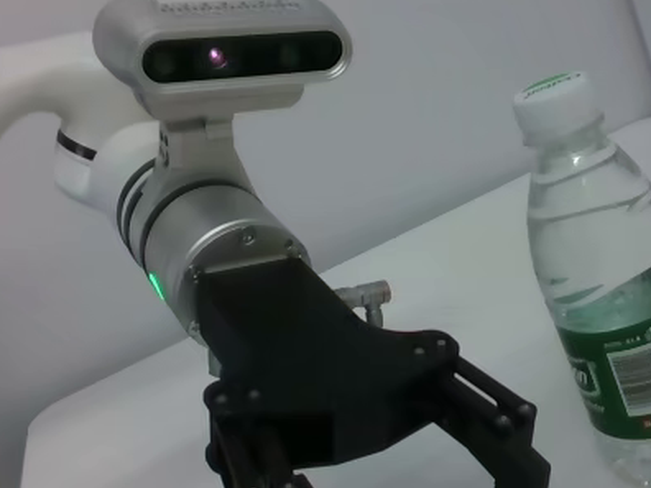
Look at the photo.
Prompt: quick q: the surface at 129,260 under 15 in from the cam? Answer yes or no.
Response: No

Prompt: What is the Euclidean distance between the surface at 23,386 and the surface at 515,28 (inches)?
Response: About 20.0 in

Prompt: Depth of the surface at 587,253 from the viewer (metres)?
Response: About 0.383 m

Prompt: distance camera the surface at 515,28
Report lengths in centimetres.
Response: About 84.3 cm

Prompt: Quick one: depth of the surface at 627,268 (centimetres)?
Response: About 38.1 cm

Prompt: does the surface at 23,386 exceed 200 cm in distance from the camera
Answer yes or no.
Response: No

